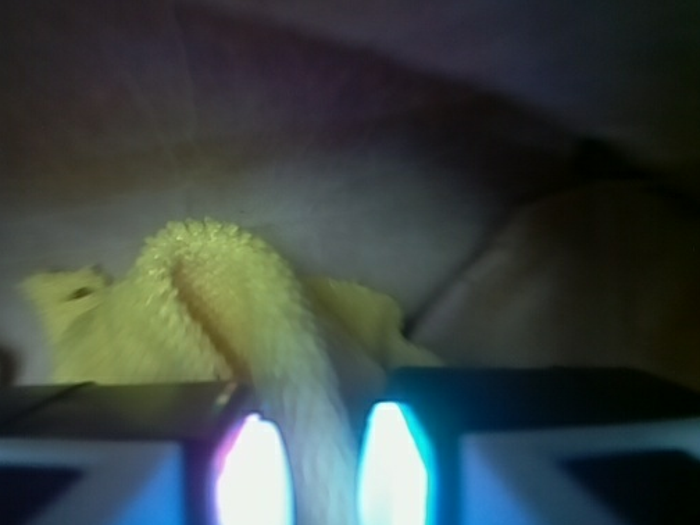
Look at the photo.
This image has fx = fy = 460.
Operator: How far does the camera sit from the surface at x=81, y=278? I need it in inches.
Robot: 3.8 inches
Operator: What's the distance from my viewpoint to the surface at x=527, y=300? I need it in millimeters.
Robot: 107 millimeters
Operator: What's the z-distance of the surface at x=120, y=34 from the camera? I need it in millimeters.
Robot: 69 millimeters
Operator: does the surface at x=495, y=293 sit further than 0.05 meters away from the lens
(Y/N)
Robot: Y
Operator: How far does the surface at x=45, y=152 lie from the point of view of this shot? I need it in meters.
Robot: 0.086 meters
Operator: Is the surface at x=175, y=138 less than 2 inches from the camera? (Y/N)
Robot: N
